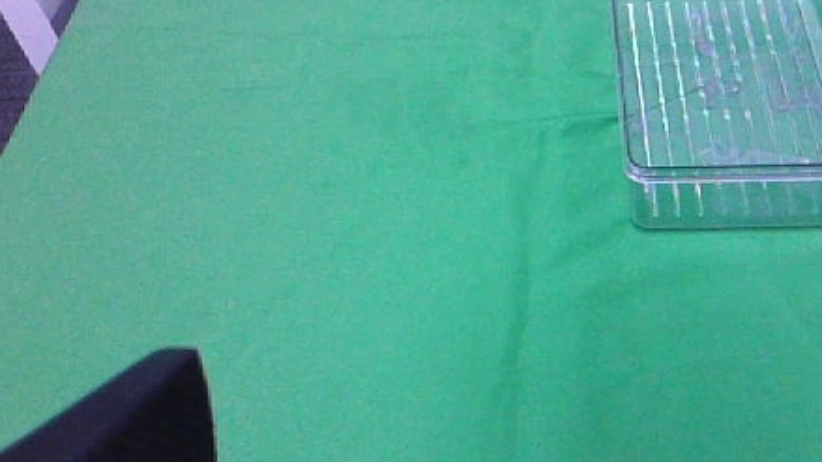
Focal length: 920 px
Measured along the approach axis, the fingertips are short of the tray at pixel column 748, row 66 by 40 cm.
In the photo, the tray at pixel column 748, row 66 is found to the right of the gripper.
